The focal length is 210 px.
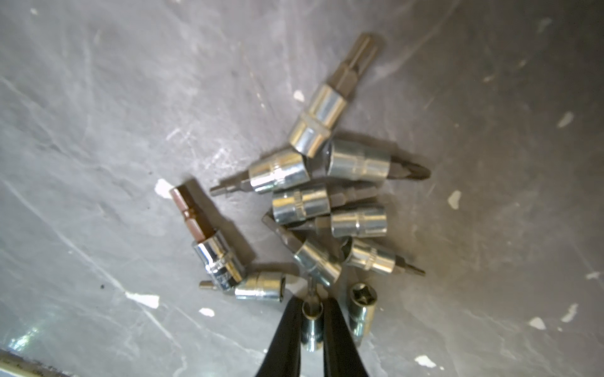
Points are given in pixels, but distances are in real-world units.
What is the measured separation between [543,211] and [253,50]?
112 millimetres

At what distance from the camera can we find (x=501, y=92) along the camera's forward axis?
0.06 m

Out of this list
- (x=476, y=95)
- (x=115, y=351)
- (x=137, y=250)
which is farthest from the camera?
(x=115, y=351)

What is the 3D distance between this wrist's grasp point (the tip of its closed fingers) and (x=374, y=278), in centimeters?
3.2

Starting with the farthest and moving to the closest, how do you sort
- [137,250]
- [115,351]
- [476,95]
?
[115,351] → [137,250] → [476,95]

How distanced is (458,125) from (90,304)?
16.4cm

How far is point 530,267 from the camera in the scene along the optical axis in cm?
8.6

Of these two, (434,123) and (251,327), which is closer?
(434,123)

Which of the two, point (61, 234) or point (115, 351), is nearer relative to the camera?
point (61, 234)

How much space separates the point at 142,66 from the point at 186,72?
0.01 meters

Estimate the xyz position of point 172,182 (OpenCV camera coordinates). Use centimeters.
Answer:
(-4.8, -0.2, 7.5)

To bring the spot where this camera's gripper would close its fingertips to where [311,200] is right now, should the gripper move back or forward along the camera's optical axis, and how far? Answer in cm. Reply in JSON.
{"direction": "back", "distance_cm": 2.7}

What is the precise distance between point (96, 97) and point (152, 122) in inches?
0.66

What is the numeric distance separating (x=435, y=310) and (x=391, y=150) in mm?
74

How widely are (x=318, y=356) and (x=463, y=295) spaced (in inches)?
2.89

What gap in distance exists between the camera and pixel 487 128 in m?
0.07

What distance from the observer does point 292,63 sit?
0.06 metres

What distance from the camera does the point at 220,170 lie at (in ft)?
0.24

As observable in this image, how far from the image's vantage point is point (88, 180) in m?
0.07

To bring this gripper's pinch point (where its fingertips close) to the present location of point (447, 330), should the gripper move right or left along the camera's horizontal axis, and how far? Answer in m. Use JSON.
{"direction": "right", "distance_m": 0.065}

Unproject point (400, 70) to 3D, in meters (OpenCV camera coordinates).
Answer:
(0.027, -0.032, 0.062)

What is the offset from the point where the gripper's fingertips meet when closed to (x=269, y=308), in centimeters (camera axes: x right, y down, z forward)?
(-1.8, 0.0, 0.1)

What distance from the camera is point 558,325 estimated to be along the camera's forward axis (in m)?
0.10

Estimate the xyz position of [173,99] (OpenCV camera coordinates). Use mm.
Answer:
(-41, -26, 65)

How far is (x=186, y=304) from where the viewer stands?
0.10 m

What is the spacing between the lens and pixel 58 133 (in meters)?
0.07

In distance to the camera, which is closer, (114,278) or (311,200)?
(311,200)
